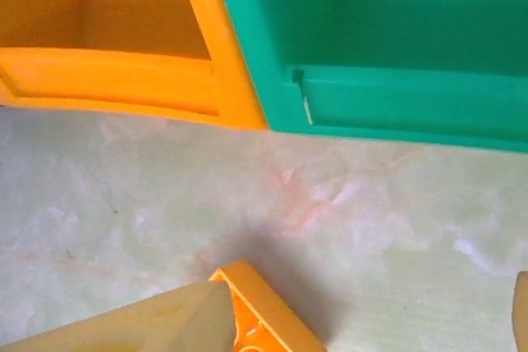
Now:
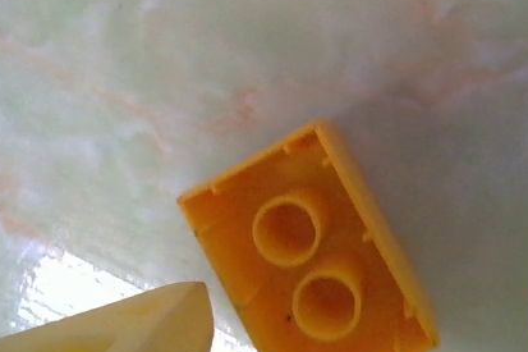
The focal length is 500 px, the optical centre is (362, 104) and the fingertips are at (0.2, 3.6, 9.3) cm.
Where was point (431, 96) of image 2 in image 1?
[297, 225]
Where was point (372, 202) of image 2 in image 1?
[272, 299]
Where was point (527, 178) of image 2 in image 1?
[362, 257]
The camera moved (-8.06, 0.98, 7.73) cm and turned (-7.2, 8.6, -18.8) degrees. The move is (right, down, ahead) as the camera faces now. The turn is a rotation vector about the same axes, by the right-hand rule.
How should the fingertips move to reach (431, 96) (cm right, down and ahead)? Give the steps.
Same point in image 1: (297, 225)
Lens distortion: small
With the camera's turn undone = (297, 225) rotated by (7.2, -8.6, 18.8) degrees = (195, 124)
Parallax in x = 195 − 431 = -236 px
Pixels from centre = 195 − 362 = -167 px
Depth = (focal length × move right − pixels from centre × move ahead) ÷ parallax = (500 × (-8.06) − (-167) × 7.73) ÷ (-236) = (-4030 − (-1290.91)) ÷ (-236) = -2739.09 ÷ (-236) = 11.6 cm
Right of the camera = (x − centre x) × depth ÷ focal length = (431 − 362) × 11.6 ÷ 500 = 1.6 cm
Down from the camera = (y − centre y) × depth ÷ focal length = (96 − 104) × 11.6 ÷ 500 = -0.2 cm
From the fingertips = (right, down, depth) − fingertips = (1.6, -0.2, 11.6) − (0.2, 3.6, 9.3) = (1.4, -3.8, 2.3) cm
Would closing now pinch that exact spot? no
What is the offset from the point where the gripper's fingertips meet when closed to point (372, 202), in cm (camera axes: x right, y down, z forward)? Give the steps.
Same point in image 1: (272, 299)
Lens distortion: small
With the camera's turn undone = (272, 299) rotated by (7.2, -8.6, 18.8) degrees = (148, 187)
Parallax in x = 148 − 372 = -224 px
Pixels from centre = 148 − 362 = -214 px
Depth = (focal length × move right − pixels from centre × move ahead) ÷ parallax = (500 × (-8.06) − (-214) × 7.73) ÷ (-224) = (-4030 − (-1654.22)) ÷ (-224) = -2375.78 ÷ (-224) = 10.6 cm
Right of the camera = (x − centre x) × depth ÷ focal length = (372 − 362) × 10.6 ÷ 500 = 0.2 cm
Down from the camera = (y − centre y) × depth ÷ focal length = (202 − 104) × 10.6 ÷ 500 = 2.1 cm
From the fingertips = (right, down, depth) − fingertips = (0.2, 2.1, 10.6) − (0.2, 3.6, 9.3) = (0.0, -1.5, 1.3) cm
Would closing now pinch that exact spot? no
